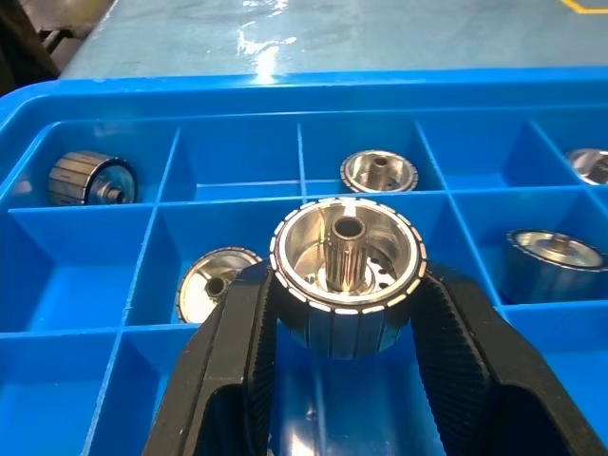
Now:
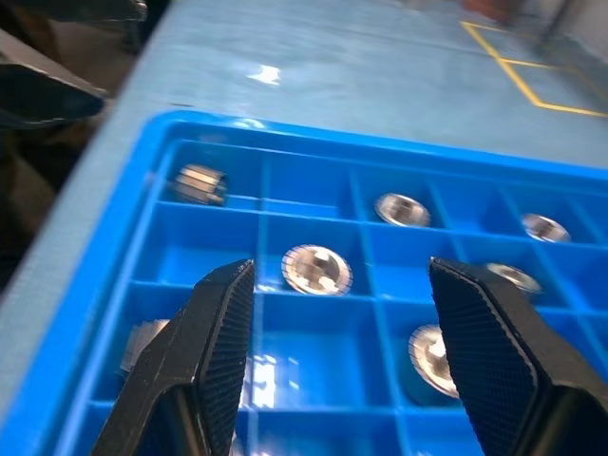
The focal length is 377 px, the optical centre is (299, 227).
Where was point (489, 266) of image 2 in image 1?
[520, 238]
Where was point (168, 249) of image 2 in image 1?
[51, 271]
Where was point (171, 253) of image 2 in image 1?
[56, 276]
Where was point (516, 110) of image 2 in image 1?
[552, 23]
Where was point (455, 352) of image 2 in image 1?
on the gripper
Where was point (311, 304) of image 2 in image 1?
hidden
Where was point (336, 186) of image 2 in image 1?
[285, 152]
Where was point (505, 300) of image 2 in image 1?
on the gripper
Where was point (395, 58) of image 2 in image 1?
out of view
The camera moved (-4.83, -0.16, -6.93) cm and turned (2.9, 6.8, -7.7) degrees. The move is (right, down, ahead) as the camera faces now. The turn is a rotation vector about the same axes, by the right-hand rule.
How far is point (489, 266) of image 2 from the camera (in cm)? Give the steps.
In image 1: (520, 238)
Lens distortion: small
With the camera's turn undone = (520, 238) rotated by (-2.9, -6.8, 7.7) degrees = (460, 281)
Disparity in x = 460 − 489 = -29 px
Pixels from centre = 460 − 299 = 161 px
Depth = (focal length × move right − pixels from centre × move ahead) / disparity = (377 × (-4.83) − 161 × (-6.93)) / (-29) = (-1820.91 − (-1115.73)) / (-29) = -705.18 / (-29) = 24.3 cm
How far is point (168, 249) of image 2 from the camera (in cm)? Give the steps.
In image 1: (51, 271)
Lens distortion: small
With the camera's turn undone = (51, 271) rotated by (-2.9, -6.8, 7.7) degrees = (-26, 255)
Disparity in x = -26 − 168 = -194 px
Pixels from centre = -26 − 299 = -325 px
Depth = (focal length × move right − pixels from centre × move ahead) / disparity = (377 × (-4.83) − (-325) × (-6.93)) / (-194) = (-1820.91 − 2252.25) / (-194) = -4073.16 / (-194) = 21.0 cm
